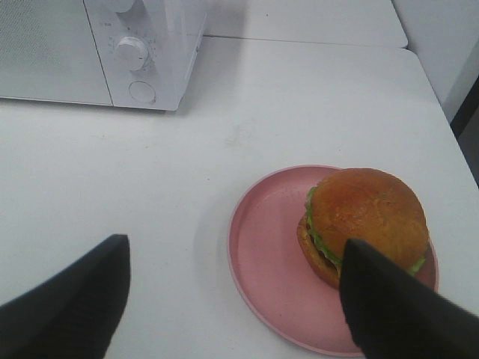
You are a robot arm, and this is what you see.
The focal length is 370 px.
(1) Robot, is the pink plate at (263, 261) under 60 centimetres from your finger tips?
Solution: Yep
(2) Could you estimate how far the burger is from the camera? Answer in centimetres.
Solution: The camera is 29.7 centimetres from the burger.
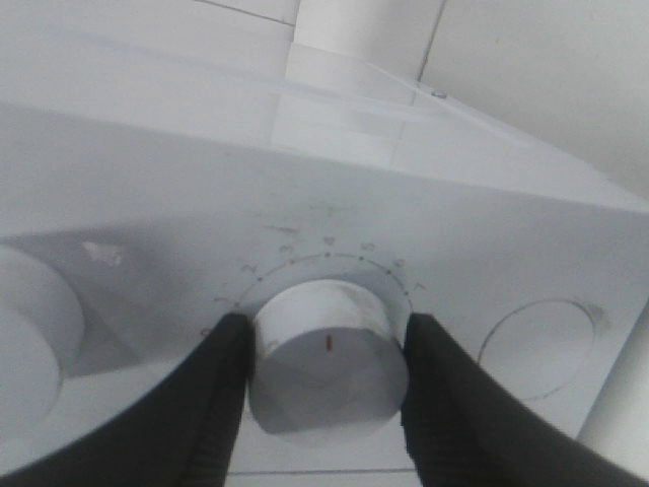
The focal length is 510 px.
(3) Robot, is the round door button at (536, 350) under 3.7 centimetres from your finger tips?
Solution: Nope
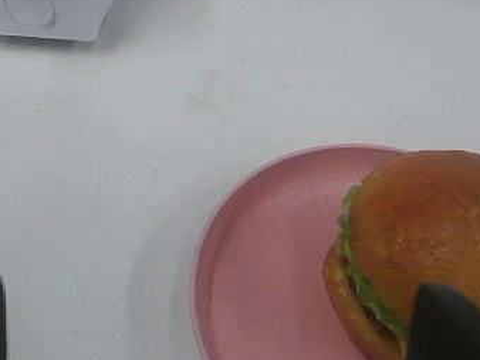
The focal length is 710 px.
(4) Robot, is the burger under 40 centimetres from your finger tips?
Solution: Yep
